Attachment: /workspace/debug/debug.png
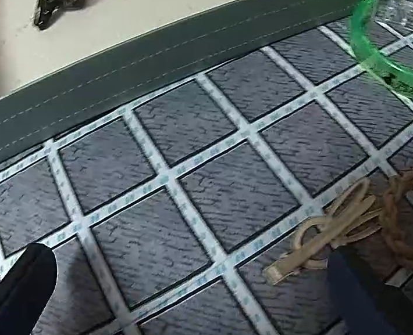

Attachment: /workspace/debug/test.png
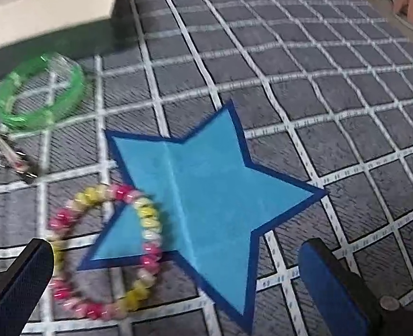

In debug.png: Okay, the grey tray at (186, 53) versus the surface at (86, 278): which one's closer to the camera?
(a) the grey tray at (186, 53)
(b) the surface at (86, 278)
(b) the surface at (86, 278)
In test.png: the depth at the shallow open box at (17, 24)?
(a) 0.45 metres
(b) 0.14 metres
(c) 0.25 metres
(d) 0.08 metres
(c) 0.25 metres
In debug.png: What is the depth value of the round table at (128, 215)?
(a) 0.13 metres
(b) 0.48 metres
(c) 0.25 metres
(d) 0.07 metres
(a) 0.13 metres
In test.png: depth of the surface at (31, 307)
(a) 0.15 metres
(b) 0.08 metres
(b) 0.08 metres
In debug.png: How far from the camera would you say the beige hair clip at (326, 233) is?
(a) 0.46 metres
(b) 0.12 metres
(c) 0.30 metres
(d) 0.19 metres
(b) 0.12 metres
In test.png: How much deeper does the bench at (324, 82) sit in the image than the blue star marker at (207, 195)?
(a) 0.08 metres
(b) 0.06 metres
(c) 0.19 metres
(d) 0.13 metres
(b) 0.06 metres
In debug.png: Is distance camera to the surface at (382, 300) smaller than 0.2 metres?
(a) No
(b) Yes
(b) Yes
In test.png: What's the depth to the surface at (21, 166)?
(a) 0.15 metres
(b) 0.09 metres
(a) 0.15 metres
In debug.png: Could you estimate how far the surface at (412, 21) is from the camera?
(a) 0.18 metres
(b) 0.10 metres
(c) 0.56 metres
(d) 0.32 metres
(a) 0.18 metres
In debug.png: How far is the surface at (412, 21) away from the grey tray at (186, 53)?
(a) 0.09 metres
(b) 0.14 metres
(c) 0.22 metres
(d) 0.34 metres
(b) 0.14 metres
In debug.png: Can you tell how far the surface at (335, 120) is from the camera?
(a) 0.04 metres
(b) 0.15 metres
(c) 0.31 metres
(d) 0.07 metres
(b) 0.15 metres
